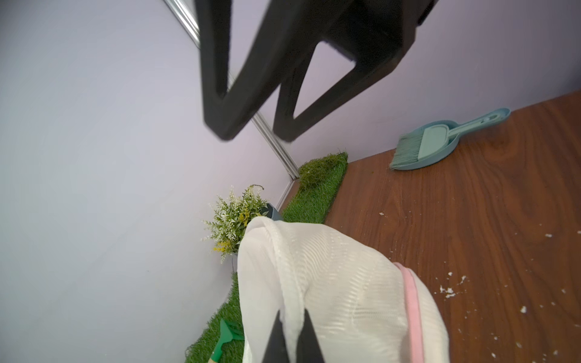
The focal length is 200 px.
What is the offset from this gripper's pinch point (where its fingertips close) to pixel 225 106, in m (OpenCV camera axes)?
(-0.027, -0.086, -0.011)

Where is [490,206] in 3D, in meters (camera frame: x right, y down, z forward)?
(0.307, 0.012, 0.312)

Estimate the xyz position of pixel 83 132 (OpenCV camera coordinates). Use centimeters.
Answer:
(-39.3, -11.7, 38.6)

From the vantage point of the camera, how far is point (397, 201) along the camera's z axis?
424mm

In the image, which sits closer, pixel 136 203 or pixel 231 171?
pixel 136 203

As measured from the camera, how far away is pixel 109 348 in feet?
1.28

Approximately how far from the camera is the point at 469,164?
0.38 m

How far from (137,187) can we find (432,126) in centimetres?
67.6

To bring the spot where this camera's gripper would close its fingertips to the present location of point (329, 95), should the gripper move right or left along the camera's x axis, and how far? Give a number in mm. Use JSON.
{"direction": "right", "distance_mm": 23}

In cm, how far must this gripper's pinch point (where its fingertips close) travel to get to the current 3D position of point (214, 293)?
52.4

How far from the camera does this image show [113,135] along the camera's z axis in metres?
0.42

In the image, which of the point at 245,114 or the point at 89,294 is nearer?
the point at 245,114

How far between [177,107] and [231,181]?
21.9 centimetres

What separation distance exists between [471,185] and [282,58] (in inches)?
16.84

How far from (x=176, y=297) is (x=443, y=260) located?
0.54 meters

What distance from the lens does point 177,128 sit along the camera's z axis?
50.7cm

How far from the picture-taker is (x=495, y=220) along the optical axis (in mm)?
296

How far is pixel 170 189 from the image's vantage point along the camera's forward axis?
48.6cm

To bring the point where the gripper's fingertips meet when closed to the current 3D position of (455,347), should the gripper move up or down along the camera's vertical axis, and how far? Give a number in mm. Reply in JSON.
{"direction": "down", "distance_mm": 111}

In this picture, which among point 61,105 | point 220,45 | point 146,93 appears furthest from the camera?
point 146,93

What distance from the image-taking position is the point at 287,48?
62 millimetres

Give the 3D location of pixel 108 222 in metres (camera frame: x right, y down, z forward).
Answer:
(-0.361, 0.045, 0.403)

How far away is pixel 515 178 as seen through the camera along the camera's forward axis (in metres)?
0.32

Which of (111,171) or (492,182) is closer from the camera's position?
(492,182)

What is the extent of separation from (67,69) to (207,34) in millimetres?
510

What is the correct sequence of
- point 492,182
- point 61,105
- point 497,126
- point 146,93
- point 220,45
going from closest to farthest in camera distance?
point 220,45 → point 492,182 → point 61,105 → point 497,126 → point 146,93

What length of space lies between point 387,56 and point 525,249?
31.6 cm
